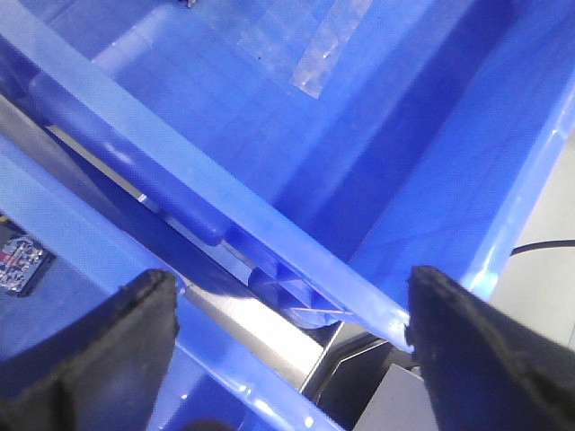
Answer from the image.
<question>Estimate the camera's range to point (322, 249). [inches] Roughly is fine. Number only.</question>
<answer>8</answer>
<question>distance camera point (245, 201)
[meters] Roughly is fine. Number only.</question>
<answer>0.19</answer>
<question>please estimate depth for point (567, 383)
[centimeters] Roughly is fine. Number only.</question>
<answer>6</answer>
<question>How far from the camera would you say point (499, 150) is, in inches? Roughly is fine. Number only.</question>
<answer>11</answer>
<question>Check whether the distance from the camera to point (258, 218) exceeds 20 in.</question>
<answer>no</answer>
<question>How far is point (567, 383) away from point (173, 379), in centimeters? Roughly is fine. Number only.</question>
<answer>29</answer>
